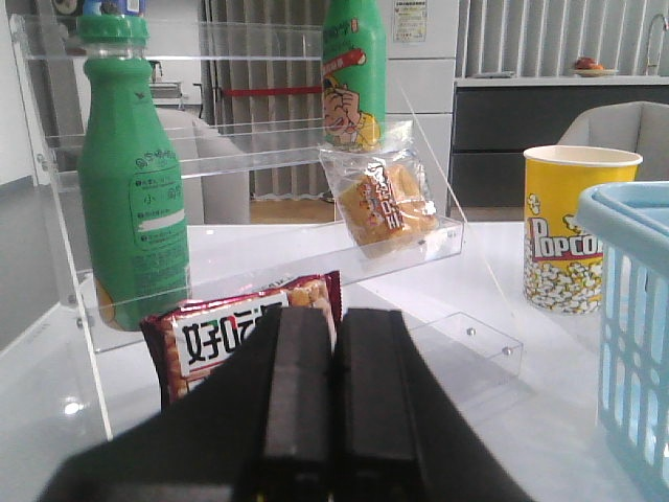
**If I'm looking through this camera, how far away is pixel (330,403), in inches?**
3.3

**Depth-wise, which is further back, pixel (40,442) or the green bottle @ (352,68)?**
green bottle @ (352,68)

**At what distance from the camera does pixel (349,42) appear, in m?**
0.480

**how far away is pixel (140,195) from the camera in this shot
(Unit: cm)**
33.2

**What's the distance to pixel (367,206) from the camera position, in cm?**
46.0

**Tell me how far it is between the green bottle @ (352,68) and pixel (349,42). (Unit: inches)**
0.9

